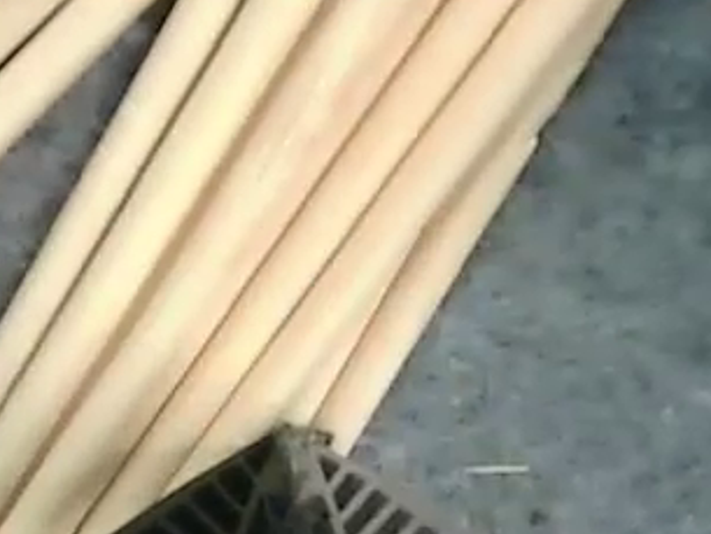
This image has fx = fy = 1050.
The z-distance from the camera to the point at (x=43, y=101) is 11 cm.
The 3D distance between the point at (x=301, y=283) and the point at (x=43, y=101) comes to 3 cm.
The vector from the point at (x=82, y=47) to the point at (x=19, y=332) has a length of 3 cm.
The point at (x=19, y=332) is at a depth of 12 cm.
